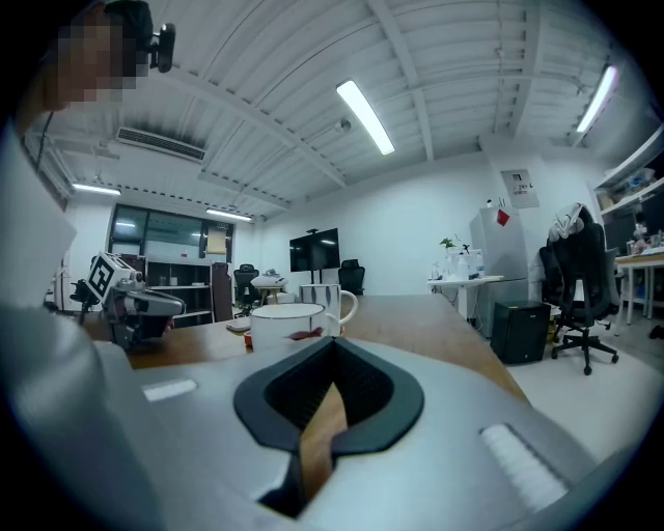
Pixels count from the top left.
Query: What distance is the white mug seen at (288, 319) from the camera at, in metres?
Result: 0.12
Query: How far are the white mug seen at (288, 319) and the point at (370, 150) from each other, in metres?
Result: 2.99
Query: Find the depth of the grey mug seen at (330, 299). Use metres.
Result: 0.26
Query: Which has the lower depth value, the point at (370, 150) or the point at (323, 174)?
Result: point at (370, 150)
